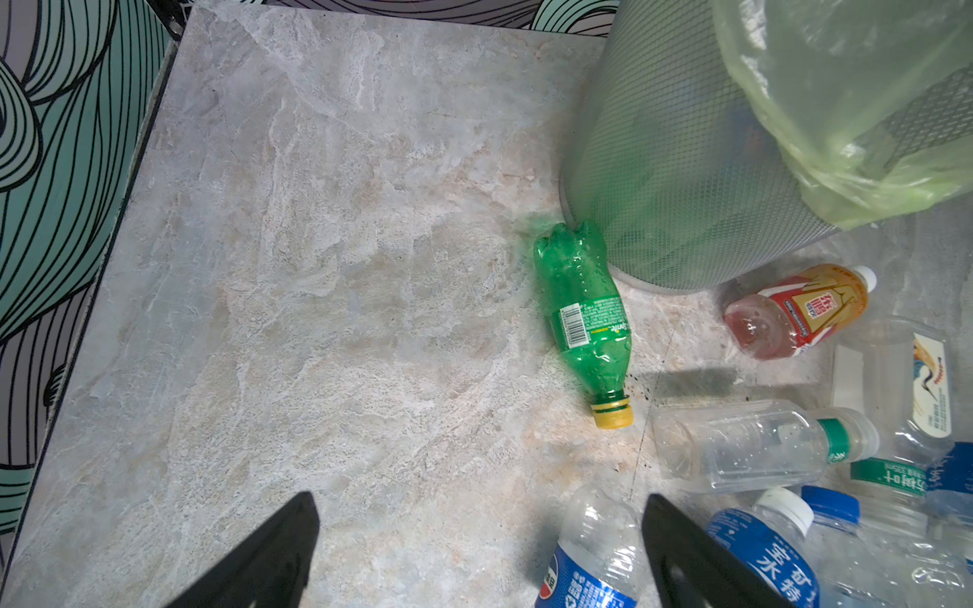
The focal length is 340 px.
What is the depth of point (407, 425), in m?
0.286
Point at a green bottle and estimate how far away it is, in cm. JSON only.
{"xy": [586, 311], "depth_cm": 26.8}
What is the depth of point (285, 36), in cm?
39.5
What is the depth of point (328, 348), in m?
0.298
